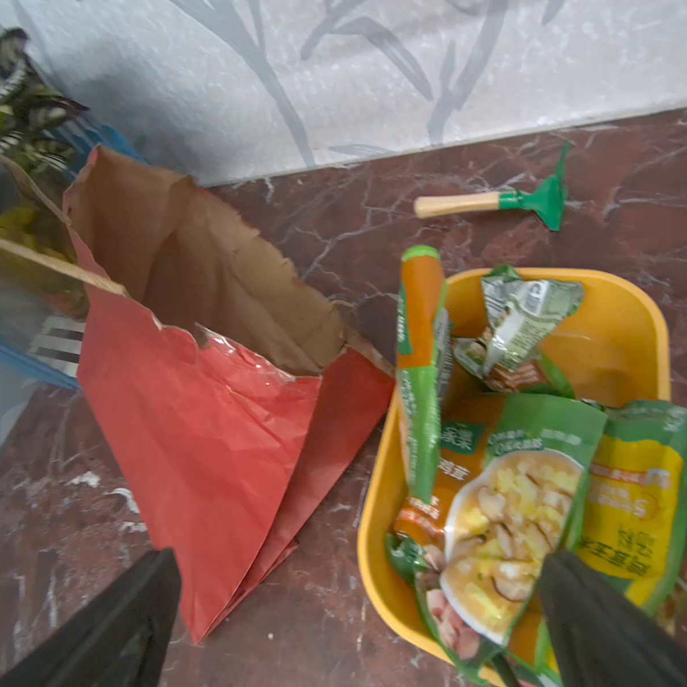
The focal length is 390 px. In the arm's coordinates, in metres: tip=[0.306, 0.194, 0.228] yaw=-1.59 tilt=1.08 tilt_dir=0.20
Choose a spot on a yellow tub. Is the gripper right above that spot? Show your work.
Yellow tub: pixel (607, 347)
Going straight down, the gripper lands at: (459, 591)
Error right in the picture ~ 0.125 m
Error up in the picture ~ 0.153 m
Picture right, in the arm's axes = (cos(yaw), sin(yaw)) = (cos(-1.59), sin(-1.59)) = (-0.019, -1.000)
Picture up, in the arm's axes = (-sin(yaw), cos(yaw)) = (1.000, -0.019)
Move = error right * picture right + error up * picture up = 0.125 * (-0.019, -1.000) + 0.153 * (1.000, -0.019) = (0.151, -0.128) m
Target = tip + move = (0.306, 0.194) + (0.151, -0.128) = (0.457, 0.066) m
Distance to move = sqrt(0.151**2 + (-0.128)**2) = 0.198 m
Lined up (within 0.02 m)? 0.198 >= 0.02, so no
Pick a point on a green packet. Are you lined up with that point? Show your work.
Green packet: pixel (504, 359)
Going straight down, the gripper lands at: (459, 591)
Error right in the picture ~ 0.048 m
Error up in the picture ~ 0.127 m
Picture right, in the arm's axes = (cos(yaw), sin(yaw)) = (cos(-1.59), sin(-1.59)) = (-0.019, -1.000)
Picture up, in the arm's axes = (-sin(yaw), cos(yaw)) = (1.000, -0.019)
Move = error right * picture right + error up * picture up = 0.048 * (-0.019, -1.000) + 0.127 * (1.000, -0.019) = (0.126, -0.050) m
Target = tip + move = (0.306, 0.194) + (0.126, -0.050) = (0.432, 0.144) m
Distance to move = sqrt(0.126**2 + (-0.050)**2) = 0.136 m
Lined up (within 0.02 m)? 0.136 >= 0.02, so no
